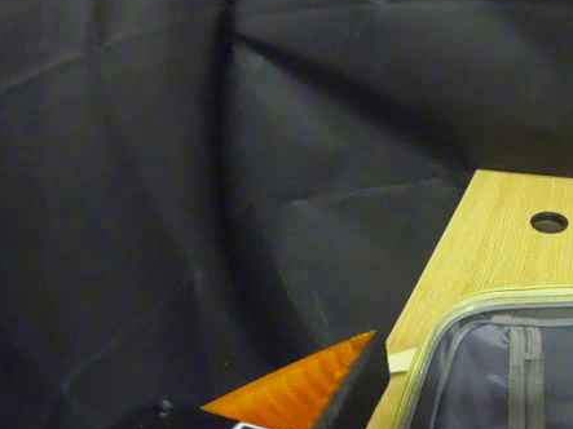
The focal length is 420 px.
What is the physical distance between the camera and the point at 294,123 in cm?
72.7

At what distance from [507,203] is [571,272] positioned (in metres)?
0.195

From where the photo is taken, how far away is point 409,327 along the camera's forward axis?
431 millimetres

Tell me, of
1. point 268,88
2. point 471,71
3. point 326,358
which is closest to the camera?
point 326,358

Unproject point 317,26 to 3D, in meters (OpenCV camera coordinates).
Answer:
(0.025, -0.329, 0.600)

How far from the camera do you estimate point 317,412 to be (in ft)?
0.335

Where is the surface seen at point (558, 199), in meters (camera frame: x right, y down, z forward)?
(0.420, -0.020, 0.545)

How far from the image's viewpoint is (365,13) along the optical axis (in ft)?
1.807

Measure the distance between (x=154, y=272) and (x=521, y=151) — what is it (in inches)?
25.43

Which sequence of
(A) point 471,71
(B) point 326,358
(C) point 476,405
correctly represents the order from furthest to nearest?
(A) point 471,71, (C) point 476,405, (B) point 326,358

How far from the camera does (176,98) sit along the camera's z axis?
2.113 feet

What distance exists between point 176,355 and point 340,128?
544 millimetres

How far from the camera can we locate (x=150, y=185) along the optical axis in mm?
643

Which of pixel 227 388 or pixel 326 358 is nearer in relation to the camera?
pixel 326 358

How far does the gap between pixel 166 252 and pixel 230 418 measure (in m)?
0.600

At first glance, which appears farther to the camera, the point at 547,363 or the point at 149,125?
the point at 149,125

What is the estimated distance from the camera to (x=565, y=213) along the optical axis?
51.2cm

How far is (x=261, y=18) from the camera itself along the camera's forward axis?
0.641 m

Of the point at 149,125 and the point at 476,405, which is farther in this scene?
the point at 149,125

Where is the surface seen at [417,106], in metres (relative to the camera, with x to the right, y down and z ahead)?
(0.205, -0.199, 0.623)

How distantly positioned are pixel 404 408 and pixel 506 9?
0.545 meters

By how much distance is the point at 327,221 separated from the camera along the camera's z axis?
0.799 metres

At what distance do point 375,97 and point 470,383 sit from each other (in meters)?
0.519
